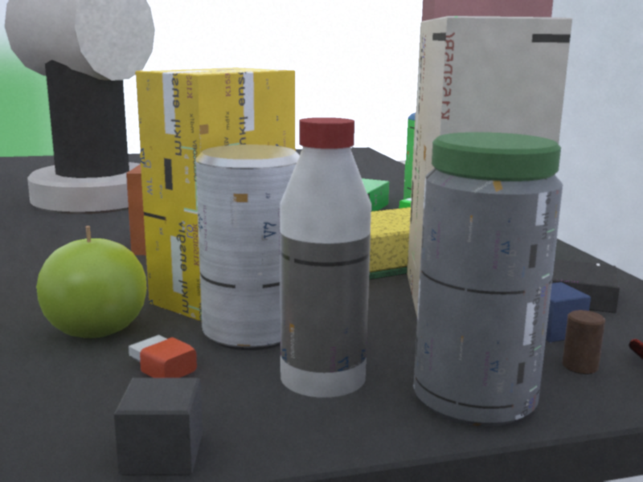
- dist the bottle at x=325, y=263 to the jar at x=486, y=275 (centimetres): 8.4
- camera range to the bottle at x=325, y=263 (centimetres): 36.4
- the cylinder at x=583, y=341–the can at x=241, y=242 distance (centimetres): 21.1
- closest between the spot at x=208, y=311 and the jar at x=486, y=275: jar at x=486, y=275
